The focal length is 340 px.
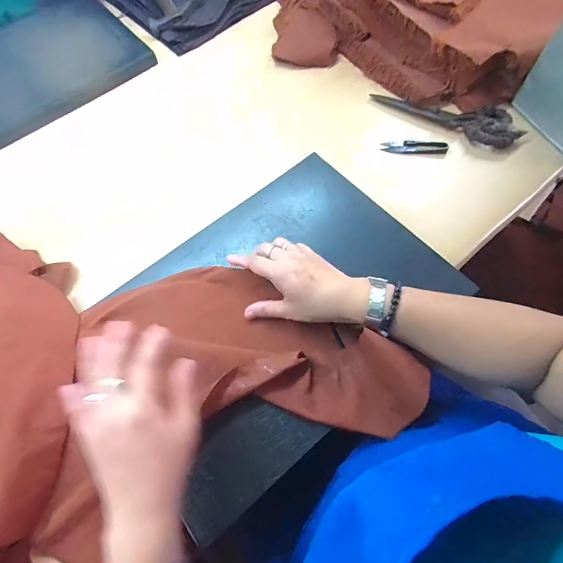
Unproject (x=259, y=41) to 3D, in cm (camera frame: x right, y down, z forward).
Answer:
(-4.1, -44.3, 62.4)

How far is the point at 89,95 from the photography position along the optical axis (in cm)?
61.0

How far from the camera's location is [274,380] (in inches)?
14.37

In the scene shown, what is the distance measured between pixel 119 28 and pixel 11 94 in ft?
0.76

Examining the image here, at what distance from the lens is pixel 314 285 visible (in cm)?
36.4

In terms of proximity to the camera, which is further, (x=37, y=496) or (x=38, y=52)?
(x=38, y=52)

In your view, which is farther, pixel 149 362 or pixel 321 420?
pixel 321 420

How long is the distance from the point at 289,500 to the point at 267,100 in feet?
2.33

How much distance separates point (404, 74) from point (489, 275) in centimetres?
48.2

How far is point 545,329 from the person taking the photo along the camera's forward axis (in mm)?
311

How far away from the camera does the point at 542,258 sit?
2.404 ft

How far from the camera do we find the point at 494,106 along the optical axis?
54.2cm

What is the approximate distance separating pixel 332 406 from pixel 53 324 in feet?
1.11

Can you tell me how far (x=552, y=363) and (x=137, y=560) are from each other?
0.38 m

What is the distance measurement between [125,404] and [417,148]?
20.50 inches

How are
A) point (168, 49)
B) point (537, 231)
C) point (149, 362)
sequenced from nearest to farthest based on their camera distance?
point (149, 362)
point (168, 49)
point (537, 231)

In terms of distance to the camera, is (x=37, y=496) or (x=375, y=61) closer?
(x=37, y=496)

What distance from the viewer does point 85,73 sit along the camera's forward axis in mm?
612

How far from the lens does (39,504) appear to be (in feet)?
1.11

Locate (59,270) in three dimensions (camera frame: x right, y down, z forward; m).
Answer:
(-0.303, -0.015, 0.461)

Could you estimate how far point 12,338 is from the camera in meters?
0.38

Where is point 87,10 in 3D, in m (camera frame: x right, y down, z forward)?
(-0.382, -0.532, 0.665)

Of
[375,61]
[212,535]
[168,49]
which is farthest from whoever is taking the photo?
[168,49]
